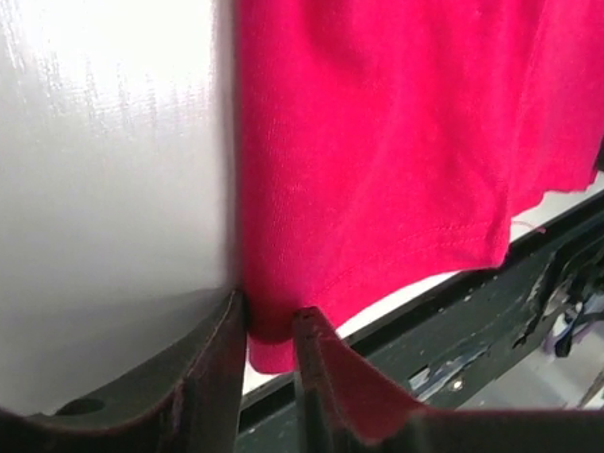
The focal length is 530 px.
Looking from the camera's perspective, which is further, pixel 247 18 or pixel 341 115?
pixel 341 115

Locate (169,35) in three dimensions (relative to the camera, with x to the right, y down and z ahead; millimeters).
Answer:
(-25, -36, 100)

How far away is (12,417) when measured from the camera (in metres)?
0.03

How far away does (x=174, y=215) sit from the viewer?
122 mm

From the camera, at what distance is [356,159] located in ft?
0.49

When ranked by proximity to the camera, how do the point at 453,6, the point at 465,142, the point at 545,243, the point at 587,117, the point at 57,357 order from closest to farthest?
1. the point at 57,357
2. the point at 453,6
3. the point at 465,142
4. the point at 587,117
5. the point at 545,243

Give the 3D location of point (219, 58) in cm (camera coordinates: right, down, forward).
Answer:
(-1.7, -3.5, 11.0)

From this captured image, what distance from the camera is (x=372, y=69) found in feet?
0.46

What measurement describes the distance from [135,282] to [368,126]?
7.5 cm

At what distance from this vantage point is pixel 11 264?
0.10m

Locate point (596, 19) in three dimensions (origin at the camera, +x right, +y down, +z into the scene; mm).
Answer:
(114, -80, 209)

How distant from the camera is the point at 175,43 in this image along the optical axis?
102mm

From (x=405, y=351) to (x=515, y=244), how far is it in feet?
0.30

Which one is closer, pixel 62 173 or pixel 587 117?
pixel 62 173

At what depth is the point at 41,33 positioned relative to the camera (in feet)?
0.28

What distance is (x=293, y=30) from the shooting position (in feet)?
0.39

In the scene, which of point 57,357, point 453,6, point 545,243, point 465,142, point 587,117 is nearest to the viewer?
point 57,357

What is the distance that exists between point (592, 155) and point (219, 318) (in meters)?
0.21

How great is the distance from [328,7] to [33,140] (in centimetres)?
6.9

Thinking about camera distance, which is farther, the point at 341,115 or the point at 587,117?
the point at 587,117

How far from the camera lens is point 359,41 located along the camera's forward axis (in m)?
0.13

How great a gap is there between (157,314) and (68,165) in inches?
1.98

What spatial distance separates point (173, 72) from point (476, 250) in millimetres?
151
